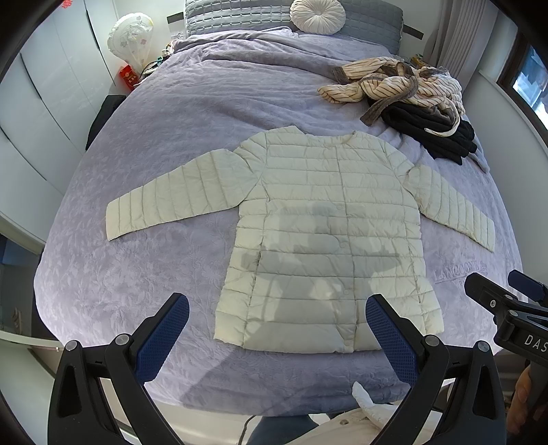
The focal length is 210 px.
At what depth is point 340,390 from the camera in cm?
27.7

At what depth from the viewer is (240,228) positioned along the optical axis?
0.40 m

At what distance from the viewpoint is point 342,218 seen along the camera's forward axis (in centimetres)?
41.1

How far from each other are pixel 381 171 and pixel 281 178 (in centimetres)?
25.0

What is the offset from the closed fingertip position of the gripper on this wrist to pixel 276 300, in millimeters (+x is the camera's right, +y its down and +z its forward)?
(0, 76, 205)

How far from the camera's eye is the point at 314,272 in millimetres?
360

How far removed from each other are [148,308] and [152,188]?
0.29m

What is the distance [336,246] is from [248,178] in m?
0.24

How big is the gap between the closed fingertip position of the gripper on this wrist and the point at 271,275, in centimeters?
22.9

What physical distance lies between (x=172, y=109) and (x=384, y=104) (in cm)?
75.4

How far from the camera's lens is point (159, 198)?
44.9cm

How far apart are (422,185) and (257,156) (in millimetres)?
425

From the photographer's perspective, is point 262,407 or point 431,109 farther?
point 431,109

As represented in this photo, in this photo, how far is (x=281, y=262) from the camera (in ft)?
1.21

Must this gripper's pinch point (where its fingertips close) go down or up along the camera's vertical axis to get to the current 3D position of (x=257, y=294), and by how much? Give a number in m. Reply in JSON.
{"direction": "down", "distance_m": 0.068}

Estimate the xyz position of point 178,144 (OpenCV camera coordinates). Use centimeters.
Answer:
(-29.2, -26.2, 54.1)

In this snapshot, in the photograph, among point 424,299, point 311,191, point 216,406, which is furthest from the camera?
point 311,191

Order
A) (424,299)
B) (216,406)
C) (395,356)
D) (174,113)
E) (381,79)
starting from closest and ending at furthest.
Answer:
1. (395,356)
2. (216,406)
3. (424,299)
4. (381,79)
5. (174,113)

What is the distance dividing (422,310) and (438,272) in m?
0.13

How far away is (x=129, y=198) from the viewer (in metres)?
0.45

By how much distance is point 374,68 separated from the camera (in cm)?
59.8

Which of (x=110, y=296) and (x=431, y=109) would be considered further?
(x=431, y=109)

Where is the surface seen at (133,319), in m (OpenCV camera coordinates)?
(-0.288, 0.173, 0.325)

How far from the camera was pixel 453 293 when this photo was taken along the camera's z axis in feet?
1.14

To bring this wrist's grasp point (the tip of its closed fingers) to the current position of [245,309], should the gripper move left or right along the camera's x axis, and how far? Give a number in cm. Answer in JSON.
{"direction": "left", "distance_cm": 5.1}

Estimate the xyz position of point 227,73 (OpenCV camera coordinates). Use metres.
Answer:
(-0.236, -0.758, 0.774)

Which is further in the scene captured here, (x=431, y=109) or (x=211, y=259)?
(x=431, y=109)
